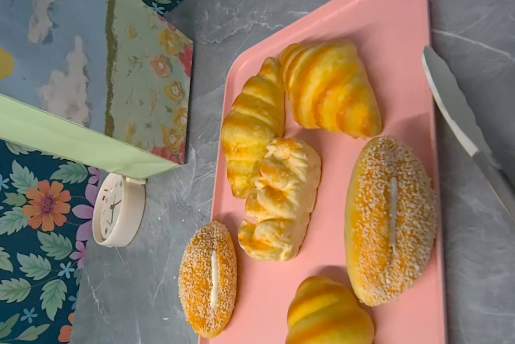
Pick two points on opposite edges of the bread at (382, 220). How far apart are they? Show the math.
Actual size ≈ 5.8 cm
Opposite edges: (345, 220), (436, 220)
Size in the image = 436 - 345 = 91 px
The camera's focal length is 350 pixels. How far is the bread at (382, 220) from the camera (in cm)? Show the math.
Depth = focal length · actual size / size in the image = 350 · 5.8 / 91 = 22.3 cm
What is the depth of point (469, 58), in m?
0.270
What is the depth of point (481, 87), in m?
0.260
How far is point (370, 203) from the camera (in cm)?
22.6
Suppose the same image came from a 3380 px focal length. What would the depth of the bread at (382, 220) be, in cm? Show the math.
Depth = focal length · actual size / size in the image = 3380 · 5.8 / 91 = 215.4 cm
